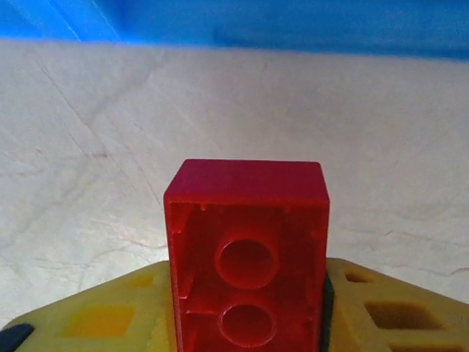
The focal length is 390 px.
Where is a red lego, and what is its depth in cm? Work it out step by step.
Pixel: (248, 254)
Endpoints: (171, 265), (324, 265)
Size in pixels = 324 − 171 = 153 px
Real size ≈ 3.1 cm
Depth = focal length × real size / size in pixels = 390 × 3.1 / 153 = 7.9 cm
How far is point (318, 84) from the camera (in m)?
0.164
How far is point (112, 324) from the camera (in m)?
0.071
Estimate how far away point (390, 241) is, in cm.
17.5
